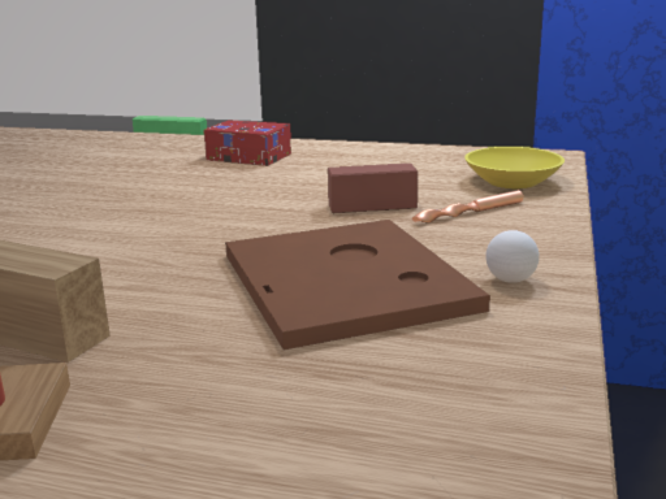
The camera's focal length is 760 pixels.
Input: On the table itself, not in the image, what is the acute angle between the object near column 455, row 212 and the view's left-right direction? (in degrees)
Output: 29°.
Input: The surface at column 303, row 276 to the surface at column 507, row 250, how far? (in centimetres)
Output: 15.3 centimetres.
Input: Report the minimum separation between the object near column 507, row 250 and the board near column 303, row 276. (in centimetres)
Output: 2.4 centimetres.
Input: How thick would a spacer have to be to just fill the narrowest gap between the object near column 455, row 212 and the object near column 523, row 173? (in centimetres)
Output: 2.3 centimetres.
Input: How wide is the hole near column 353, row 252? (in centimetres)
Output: 3.9 centimetres.
